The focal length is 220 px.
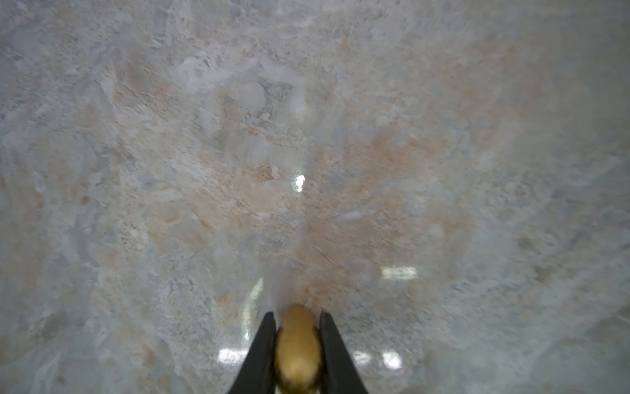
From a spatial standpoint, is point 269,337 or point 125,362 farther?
point 125,362

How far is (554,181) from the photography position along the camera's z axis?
0.098 m

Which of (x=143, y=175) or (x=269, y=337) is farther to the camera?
(x=143, y=175)

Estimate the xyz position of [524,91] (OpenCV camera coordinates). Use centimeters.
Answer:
(8.6, -4.0, 9.7)

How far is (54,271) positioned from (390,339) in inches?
6.90

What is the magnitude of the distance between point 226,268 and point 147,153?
0.066m

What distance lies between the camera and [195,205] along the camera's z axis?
10.4 centimetres

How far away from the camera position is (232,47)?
3.93 inches

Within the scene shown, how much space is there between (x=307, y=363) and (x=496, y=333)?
3.53 inches

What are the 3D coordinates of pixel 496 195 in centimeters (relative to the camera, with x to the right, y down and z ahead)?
(7.7, 0.0, 9.9)

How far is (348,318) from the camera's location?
0.104m

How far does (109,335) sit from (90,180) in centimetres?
7.7

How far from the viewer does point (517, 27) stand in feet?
0.314

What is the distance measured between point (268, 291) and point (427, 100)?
0.108m

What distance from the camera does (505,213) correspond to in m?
0.100

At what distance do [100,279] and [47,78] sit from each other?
0.100m

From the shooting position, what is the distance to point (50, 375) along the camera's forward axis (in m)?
0.112

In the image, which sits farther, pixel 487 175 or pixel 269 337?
pixel 487 175

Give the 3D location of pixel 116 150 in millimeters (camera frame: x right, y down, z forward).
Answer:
(-100, -22, 104)

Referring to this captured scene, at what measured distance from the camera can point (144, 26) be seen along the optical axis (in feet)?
0.330

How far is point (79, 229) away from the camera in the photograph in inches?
4.22
